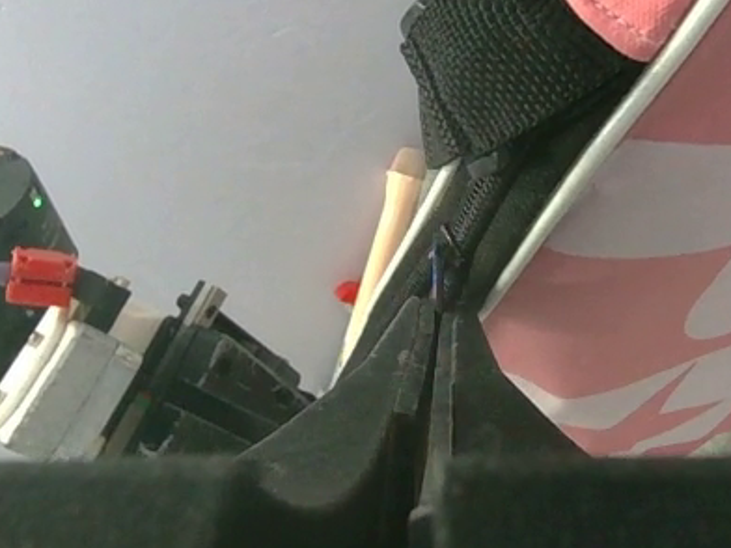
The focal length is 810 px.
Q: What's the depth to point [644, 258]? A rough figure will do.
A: 138 mm
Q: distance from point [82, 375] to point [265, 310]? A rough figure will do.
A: 623 mm
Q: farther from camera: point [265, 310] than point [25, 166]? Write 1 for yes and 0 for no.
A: 1
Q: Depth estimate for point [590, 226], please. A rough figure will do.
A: 123 mm
